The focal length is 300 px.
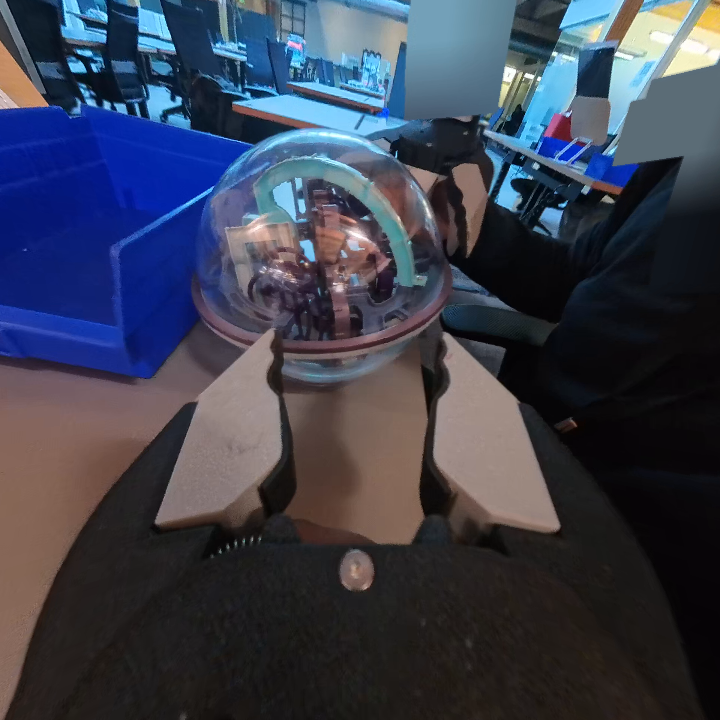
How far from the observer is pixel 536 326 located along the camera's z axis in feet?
1.657

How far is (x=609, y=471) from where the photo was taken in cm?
22.3

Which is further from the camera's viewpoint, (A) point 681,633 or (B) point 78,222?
(B) point 78,222

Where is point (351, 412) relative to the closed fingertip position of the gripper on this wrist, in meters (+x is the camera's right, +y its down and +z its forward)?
(-0.006, 0.055, 0.077)

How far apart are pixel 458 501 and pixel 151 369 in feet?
0.725

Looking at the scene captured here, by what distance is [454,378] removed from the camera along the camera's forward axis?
100 millimetres

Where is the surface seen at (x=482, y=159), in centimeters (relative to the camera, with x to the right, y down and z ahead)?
(10.8, -17.7, 26.6)

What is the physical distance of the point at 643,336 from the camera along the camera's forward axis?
23.1 centimetres

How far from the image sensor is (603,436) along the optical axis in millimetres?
235

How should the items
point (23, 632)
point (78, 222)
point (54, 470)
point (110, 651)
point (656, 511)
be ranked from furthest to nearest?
point (78, 222) > point (656, 511) > point (54, 470) > point (23, 632) > point (110, 651)

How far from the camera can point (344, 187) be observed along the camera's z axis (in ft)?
0.501

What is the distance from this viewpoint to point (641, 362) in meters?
0.228

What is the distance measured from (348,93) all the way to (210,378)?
3561mm

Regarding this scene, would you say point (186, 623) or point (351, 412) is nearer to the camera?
point (186, 623)

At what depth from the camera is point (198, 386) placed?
8.60 inches

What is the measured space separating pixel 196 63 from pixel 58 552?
251.1 cm

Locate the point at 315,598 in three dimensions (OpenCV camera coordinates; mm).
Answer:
(-7, 37, 47)

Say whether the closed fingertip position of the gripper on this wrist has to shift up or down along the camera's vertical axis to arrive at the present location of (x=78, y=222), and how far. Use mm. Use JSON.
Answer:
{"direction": "up", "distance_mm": 140}

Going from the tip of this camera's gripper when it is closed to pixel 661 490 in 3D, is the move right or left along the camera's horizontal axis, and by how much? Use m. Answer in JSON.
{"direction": "right", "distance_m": 0.194}

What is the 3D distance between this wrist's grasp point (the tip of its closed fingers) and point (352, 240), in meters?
0.048

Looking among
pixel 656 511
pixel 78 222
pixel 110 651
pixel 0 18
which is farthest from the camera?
pixel 0 18

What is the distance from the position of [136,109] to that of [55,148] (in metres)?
4.514

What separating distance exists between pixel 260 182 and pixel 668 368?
0.960 ft

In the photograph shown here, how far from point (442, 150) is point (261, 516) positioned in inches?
12.17

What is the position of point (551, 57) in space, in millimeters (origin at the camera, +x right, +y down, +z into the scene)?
(3100, -4904, 4892)

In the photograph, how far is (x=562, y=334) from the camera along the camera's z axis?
0.992ft

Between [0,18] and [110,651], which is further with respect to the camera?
[0,18]
